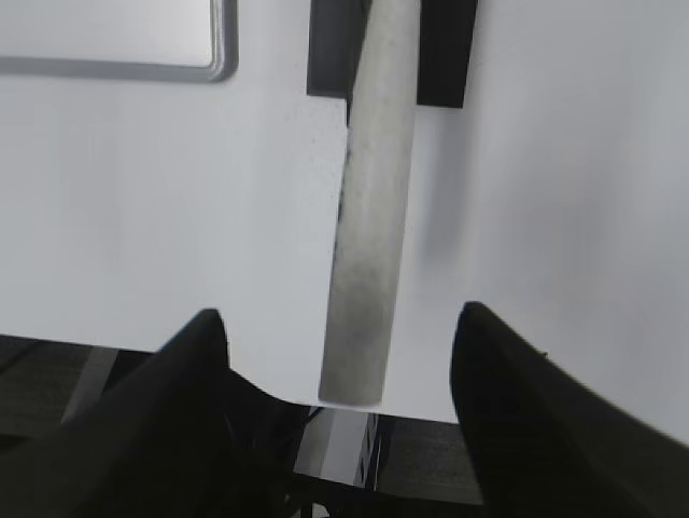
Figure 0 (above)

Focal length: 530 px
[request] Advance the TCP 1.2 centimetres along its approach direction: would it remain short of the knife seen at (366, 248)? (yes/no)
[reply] Yes.
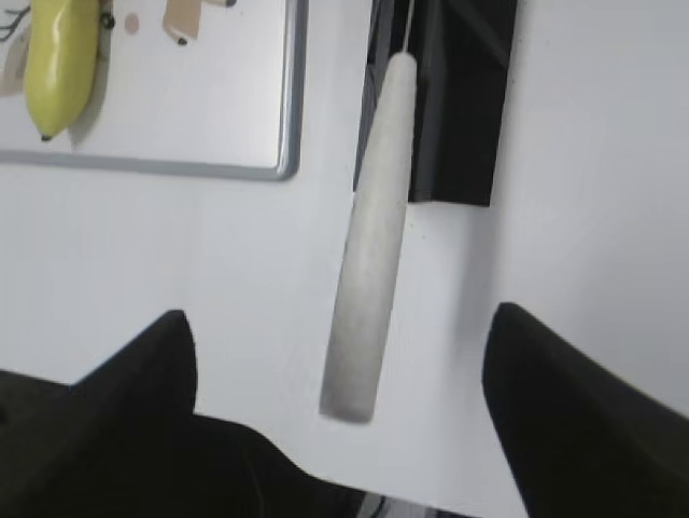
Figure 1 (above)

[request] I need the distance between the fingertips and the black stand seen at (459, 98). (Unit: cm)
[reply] 20.1 centimetres.
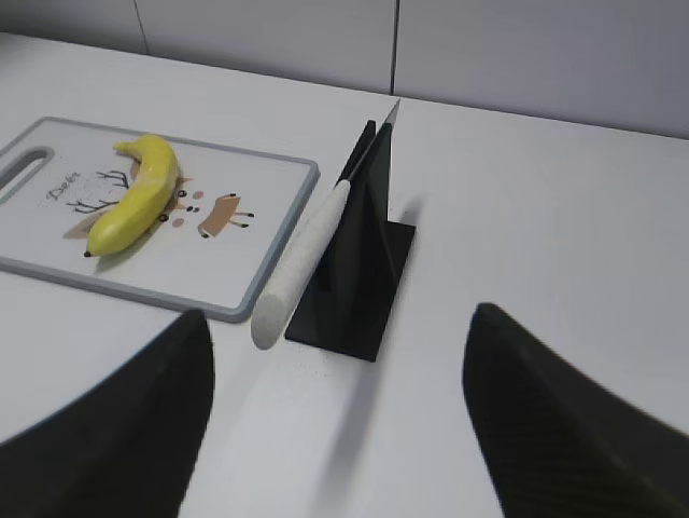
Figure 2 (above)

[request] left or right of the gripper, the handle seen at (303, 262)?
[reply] Left.
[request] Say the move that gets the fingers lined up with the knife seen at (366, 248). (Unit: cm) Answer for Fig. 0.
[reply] Right: 0.7 centimetres; up: 1.3 centimetres.
